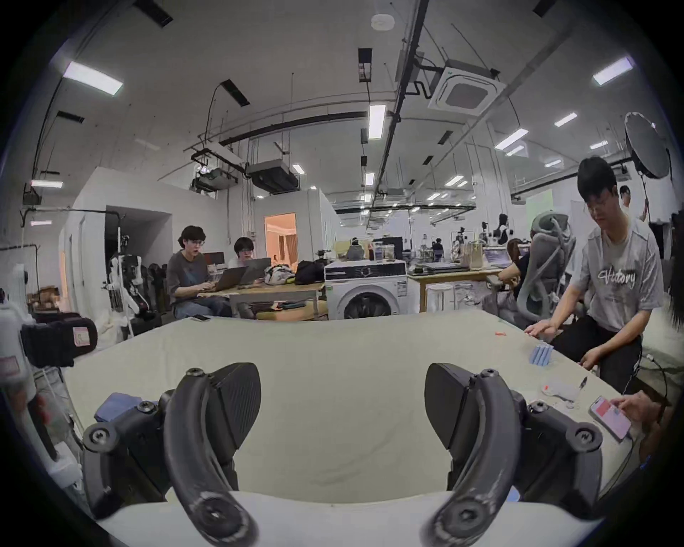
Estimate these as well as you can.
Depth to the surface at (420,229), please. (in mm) Roughly 7690 millimeters
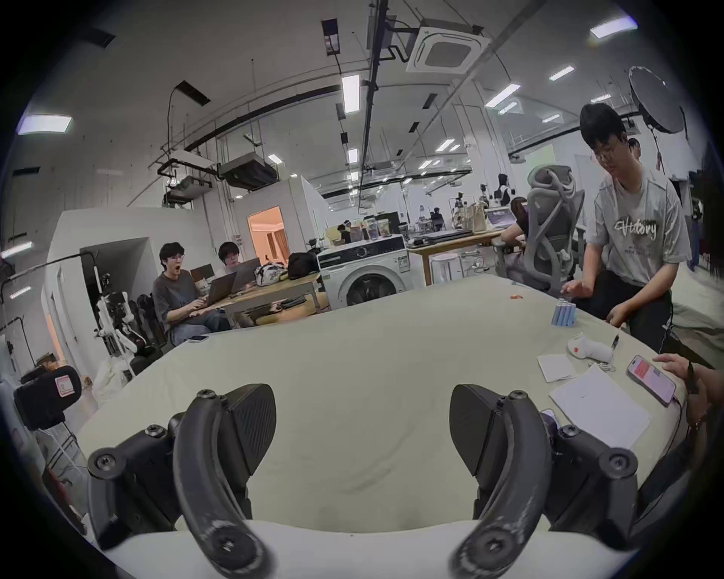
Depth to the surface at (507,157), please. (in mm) Roughly 4597 millimeters
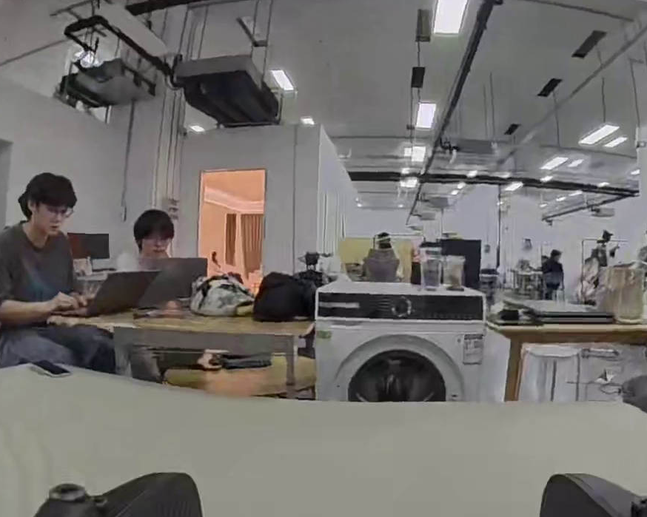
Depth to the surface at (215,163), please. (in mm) Roughly 6552 millimeters
